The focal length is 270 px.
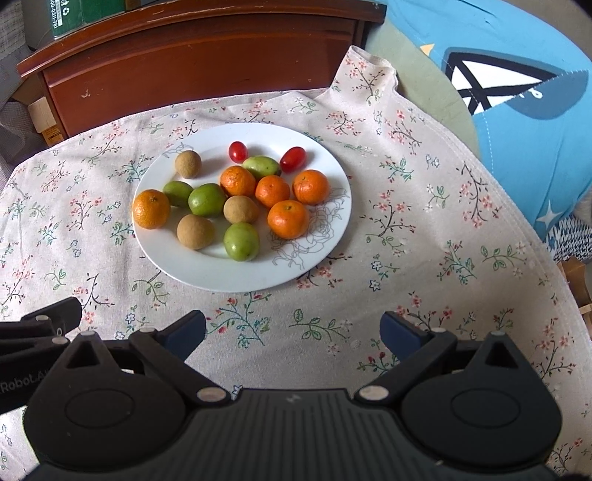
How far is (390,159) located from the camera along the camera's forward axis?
296 millimetres

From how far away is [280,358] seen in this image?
180 millimetres

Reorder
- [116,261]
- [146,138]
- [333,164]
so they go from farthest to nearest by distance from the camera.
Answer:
[146,138] → [333,164] → [116,261]

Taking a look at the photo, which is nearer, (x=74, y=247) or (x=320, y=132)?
(x=74, y=247)

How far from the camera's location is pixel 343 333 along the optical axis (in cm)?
19.2

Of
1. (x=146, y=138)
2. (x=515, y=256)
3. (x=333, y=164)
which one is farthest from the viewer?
(x=146, y=138)

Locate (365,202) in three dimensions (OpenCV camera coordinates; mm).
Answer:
(72, -46, 263)

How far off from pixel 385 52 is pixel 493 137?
0.644ft

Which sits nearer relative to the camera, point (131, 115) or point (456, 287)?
point (456, 287)

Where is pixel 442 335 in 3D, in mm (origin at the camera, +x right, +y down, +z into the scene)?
(52, 30, 82)

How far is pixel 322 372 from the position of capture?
176 mm

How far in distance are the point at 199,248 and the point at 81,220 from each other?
0.506 feet

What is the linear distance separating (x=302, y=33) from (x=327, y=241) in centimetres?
27.1

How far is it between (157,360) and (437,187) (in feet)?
0.878

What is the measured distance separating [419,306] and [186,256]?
0.631 ft

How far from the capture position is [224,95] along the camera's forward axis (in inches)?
13.04

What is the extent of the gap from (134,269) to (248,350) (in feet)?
0.396

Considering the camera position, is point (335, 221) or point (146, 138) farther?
point (146, 138)

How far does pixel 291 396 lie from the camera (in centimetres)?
5.6

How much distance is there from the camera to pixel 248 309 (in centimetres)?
19.5

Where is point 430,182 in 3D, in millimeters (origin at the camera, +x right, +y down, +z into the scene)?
(141, -67, 252)

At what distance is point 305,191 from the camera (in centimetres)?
23.1

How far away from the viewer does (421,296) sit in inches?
8.22
